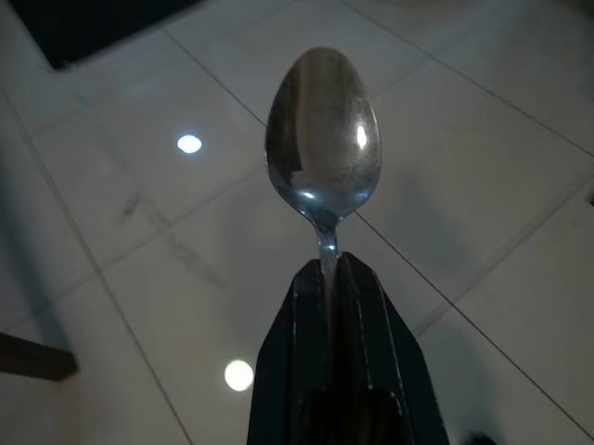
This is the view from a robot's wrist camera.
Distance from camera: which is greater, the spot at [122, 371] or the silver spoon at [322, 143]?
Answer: The farther one is the spot at [122, 371].
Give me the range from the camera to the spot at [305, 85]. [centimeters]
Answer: About 12.4 cm.
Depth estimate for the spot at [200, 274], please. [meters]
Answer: I'd estimate 0.831 m.
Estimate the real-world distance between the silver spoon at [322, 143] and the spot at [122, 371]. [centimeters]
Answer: ~80.4 cm
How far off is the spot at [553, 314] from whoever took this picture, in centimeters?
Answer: Maybe 77.3 cm.
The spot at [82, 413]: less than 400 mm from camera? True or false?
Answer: false
